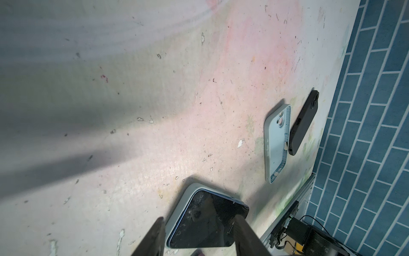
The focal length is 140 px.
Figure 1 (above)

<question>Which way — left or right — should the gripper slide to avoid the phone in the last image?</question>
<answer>left</answer>
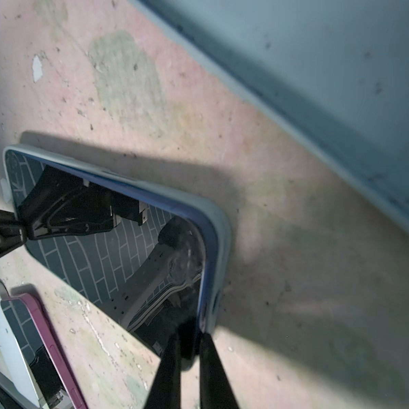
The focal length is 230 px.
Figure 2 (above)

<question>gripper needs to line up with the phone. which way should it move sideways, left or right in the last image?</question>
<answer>left</answer>
